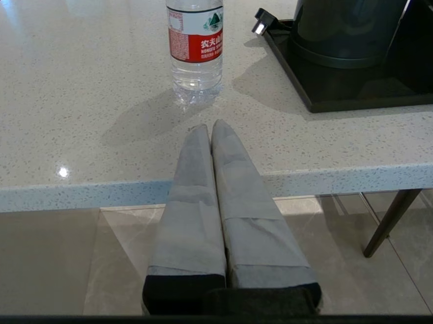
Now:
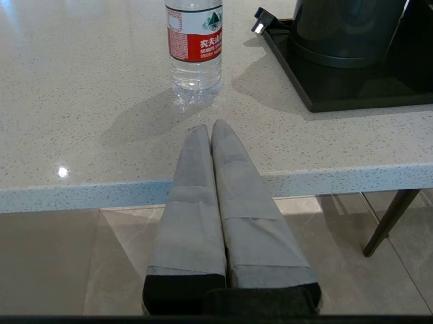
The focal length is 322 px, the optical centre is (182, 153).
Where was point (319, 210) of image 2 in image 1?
[320, 211]
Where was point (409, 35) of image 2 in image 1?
[409, 36]
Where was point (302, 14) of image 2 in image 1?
[302, 15]
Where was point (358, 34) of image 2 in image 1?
[358, 35]
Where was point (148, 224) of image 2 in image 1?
[148, 224]
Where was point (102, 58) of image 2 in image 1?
[103, 58]
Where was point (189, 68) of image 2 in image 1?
[190, 68]
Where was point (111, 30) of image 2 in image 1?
[112, 30]
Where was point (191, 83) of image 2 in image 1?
[192, 83]
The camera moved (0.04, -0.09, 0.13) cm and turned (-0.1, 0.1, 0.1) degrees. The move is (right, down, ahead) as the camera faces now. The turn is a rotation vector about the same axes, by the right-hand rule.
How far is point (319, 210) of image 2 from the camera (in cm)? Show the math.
Same point in image 1: (320, 211)
Lens distortion: small
Without the rotation = (320, 211) rotated by (0.1, -0.1, -0.1) degrees = (319, 210)
Shift in x = 319 - 319 = 0 px, too small to triangulate
Estimated depth ≈ 135.5 cm
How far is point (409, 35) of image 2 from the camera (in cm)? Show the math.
Same point in image 1: (409, 36)
Lens distortion: small
Without the rotation = (409, 36) rotated by (0.1, -0.1, -0.1) degrees = (408, 35)
Shift in x = 408 - 409 = -1 px, too small to triangulate
Estimated depth ≈ 43.5 cm
